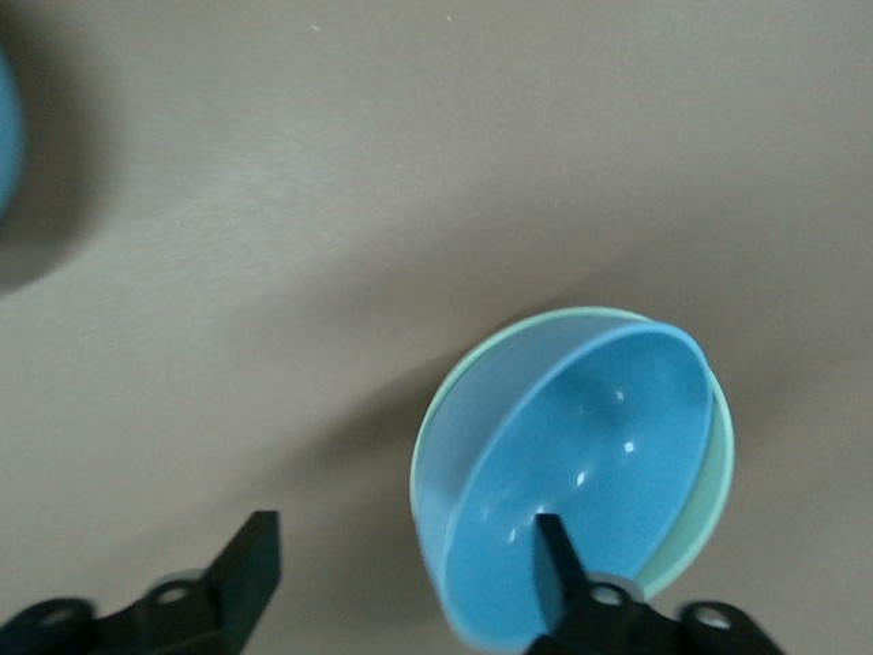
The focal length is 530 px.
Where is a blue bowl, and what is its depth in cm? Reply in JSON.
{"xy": [588, 464], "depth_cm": 25.3}
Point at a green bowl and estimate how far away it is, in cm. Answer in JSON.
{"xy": [719, 472], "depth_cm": 23.0}
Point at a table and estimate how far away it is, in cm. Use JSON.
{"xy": [405, 539], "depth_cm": 26.4}
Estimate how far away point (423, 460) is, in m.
0.212
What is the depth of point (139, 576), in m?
0.251
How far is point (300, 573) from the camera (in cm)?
26.1
